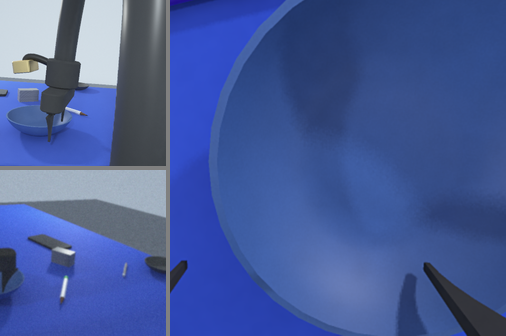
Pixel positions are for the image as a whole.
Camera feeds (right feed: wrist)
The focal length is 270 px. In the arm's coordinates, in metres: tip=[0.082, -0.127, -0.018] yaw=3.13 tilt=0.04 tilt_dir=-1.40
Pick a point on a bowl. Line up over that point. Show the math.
Bowl: at (384, 155)
Going straight down, the gripper lands at: (305, 261)
Gap right in the picture ≈ 0.037 m
Gap up in the picture ≈ 0.048 m
Picture right, in the arm's axes = (cos(yaw), sin(yaw)) = (cos(3.13), sin(3.13)) = (-1.000, 0.012)
Picture up, in the arm's axes = (-sin(yaw), cos(yaw)) = (-0.012, -1.000)
Move = gap right × picture right + gap up × picture up = 0.037 × (-1.000, 0.012) + 0.048 × (-0.012, -1.000) = (-0.038, -0.048) m
Target = tip + move = (0.082, -0.127) + (-0.038, -0.048) = (0.044, -0.175) m
Distance to move = √((-0.038)² + (-0.048)²) = 0.061 m
Already lined up (within 0.02 m)? 0.061 ≥ 0.02, so no
